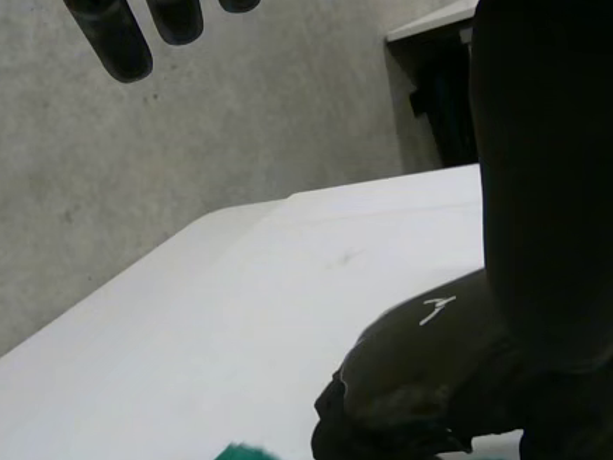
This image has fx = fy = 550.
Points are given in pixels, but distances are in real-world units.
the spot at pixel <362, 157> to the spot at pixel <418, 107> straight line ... 19.4 inches.
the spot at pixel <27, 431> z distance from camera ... 18.5 inches.
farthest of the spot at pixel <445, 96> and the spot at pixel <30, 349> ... The spot at pixel <445, 96>.
